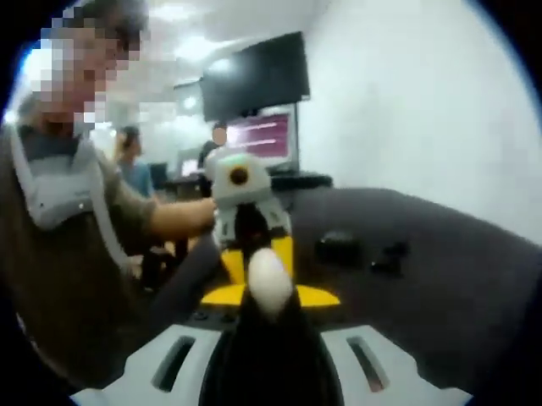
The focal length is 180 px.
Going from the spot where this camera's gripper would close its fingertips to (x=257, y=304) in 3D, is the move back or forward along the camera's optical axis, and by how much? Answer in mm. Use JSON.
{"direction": "back", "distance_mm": 41}

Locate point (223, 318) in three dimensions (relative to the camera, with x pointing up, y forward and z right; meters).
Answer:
(-0.053, 0.069, -0.022)

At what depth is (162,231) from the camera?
0.34m

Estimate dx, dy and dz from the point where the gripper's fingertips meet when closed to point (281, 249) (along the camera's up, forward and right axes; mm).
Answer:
(12, 39, -2)

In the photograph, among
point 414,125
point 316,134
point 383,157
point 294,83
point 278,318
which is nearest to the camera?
point 278,318

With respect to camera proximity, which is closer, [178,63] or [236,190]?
[236,190]

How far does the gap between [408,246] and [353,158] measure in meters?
0.97

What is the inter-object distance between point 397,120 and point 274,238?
29.96 inches

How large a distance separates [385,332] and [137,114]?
3651 millimetres

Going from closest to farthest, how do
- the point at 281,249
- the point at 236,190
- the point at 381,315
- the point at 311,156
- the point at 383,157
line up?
the point at 381,315
the point at 281,249
the point at 236,190
the point at 383,157
the point at 311,156

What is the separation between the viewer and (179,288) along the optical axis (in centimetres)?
15.5

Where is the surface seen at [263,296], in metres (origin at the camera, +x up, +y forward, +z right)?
(-0.052, 0.091, -0.004)

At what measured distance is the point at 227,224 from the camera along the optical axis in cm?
21.2

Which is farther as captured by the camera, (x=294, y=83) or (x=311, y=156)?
(x=311, y=156)

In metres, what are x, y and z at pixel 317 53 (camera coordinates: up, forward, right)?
(1.391, 1.184, 0.423)

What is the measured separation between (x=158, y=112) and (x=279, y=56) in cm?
280.7

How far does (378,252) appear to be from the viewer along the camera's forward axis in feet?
0.67

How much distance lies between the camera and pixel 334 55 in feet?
3.03

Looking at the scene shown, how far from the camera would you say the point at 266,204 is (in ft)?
0.77

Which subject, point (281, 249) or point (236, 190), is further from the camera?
point (236, 190)

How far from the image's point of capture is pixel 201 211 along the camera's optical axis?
0.34 m

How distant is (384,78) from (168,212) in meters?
0.97

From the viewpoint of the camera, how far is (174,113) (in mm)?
2438

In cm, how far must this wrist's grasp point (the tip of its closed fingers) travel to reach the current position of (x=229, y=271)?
5.5

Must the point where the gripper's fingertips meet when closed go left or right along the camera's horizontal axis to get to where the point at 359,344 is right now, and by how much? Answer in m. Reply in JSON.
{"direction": "right", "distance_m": 0.021}

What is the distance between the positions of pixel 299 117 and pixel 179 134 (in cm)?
191.8

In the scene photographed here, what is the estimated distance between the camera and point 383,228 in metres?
0.28
